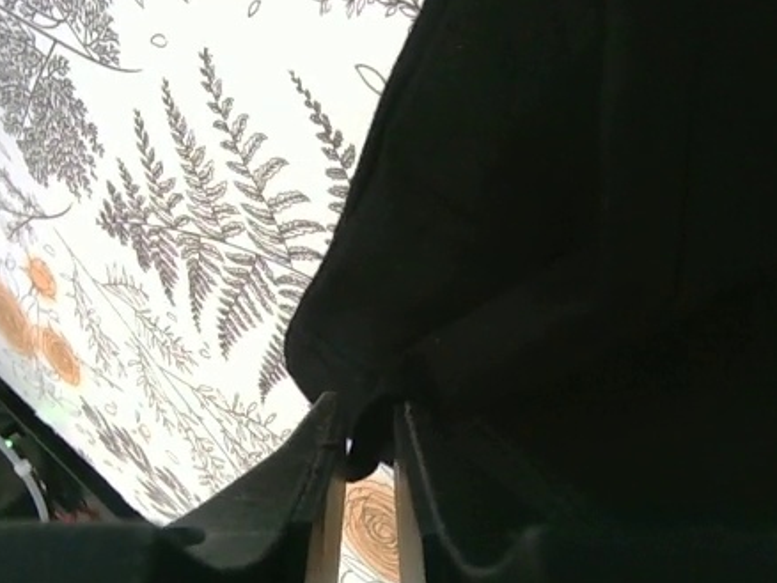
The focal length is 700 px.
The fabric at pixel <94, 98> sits 0.128 metres from the gripper's fingertips.
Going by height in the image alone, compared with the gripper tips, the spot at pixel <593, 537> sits lower.
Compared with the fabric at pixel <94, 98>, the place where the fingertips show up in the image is lower.
